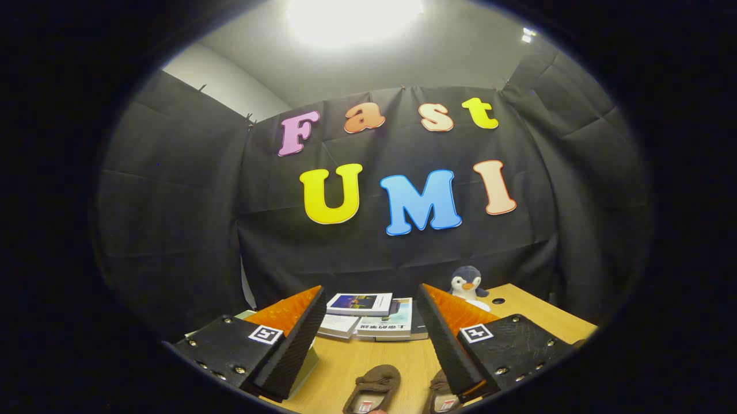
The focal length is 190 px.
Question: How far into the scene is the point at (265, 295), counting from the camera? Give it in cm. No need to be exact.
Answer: Looks like 88 cm.

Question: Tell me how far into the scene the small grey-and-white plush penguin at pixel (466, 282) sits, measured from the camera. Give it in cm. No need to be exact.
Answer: About 51 cm.

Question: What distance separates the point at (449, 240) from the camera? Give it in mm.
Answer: Estimated at 796 mm.

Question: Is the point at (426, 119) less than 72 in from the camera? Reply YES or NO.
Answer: YES

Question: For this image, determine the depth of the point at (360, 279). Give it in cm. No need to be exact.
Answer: Around 84 cm.

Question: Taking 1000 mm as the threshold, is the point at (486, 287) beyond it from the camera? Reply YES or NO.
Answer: NO

